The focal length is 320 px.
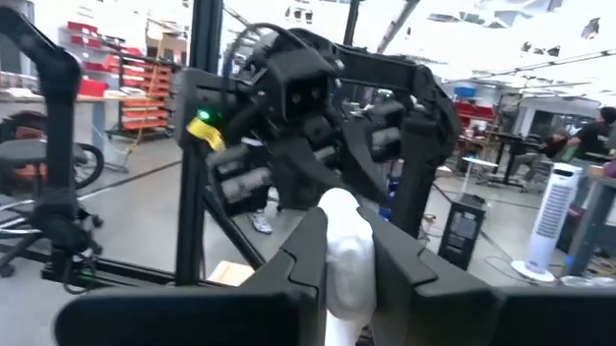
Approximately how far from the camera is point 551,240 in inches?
93.70

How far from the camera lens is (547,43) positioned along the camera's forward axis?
163.71 inches

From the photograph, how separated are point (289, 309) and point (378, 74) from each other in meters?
0.381

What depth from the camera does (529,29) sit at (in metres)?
4.182

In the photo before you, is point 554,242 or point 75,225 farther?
point 554,242

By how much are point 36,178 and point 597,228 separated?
2.985 meters

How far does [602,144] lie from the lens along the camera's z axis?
3.143 m

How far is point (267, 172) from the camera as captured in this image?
25.6 centimetres

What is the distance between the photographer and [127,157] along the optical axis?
3475 millimetres

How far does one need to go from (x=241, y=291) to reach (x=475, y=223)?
250.1 centimetres

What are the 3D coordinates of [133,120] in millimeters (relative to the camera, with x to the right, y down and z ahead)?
(-2149, -648, 3893)

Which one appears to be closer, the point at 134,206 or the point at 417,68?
the point at 417,68

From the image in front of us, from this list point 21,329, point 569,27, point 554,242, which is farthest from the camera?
point 569,27

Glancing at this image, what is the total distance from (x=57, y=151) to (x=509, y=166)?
5318 millimetres

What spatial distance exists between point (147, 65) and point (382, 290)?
4.571 m

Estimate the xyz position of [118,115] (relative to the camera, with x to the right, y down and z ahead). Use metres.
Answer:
(-2.263, -0.688, 3.774)

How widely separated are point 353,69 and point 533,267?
111.36 inches

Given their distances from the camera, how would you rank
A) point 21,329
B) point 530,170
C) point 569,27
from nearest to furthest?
1. point 21,329
2. point 569,27
3. point 530,170

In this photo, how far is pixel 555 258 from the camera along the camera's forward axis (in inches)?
102.63

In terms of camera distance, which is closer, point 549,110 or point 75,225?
point 75,225

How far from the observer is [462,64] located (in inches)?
176.41

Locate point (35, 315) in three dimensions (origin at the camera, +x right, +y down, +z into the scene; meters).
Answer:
(-1.159, 0.606, 1.347)

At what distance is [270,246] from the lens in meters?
2.268
